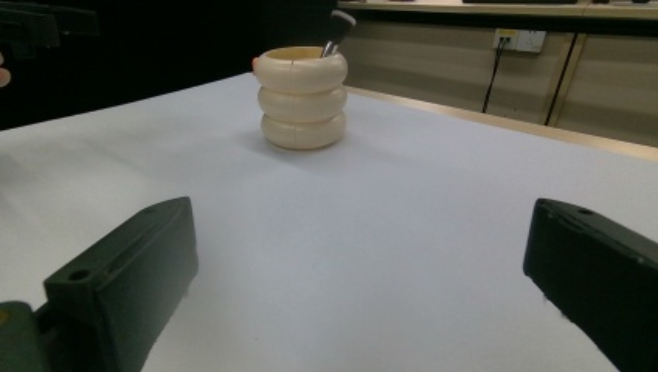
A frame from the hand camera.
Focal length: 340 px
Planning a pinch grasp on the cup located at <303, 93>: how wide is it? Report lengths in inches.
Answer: around 3.9 inches
